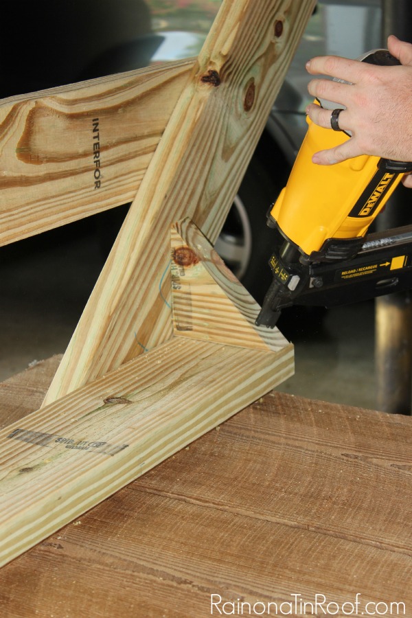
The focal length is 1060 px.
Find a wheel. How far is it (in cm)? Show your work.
Location: (250, 229)
Edge pixels: (249, 292), (259, 158)
Apparent span = √((259 − 249)² + (292 − 158)²) = 134 px
Actual span ≈ 60.0 cm
Depth = focal length × actual span / apparent span = 1060 × 60.0 / 134 = 474.6 cm
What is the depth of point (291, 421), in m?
2.591
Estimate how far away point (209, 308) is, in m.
2.812
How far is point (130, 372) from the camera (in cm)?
267.1
